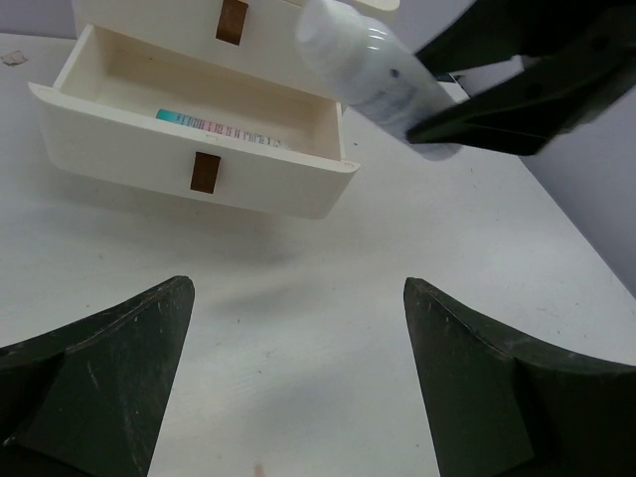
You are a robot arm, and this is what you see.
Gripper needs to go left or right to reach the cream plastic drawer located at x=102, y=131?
left
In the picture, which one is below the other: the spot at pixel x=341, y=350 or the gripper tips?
the spot at pixel x=341, y=350
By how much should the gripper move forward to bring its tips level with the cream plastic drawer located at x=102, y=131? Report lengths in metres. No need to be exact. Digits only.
0.17
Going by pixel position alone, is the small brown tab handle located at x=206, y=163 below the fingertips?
no
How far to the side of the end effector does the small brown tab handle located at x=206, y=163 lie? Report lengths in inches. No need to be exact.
left 3
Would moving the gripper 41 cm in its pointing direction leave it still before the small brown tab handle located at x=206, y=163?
no
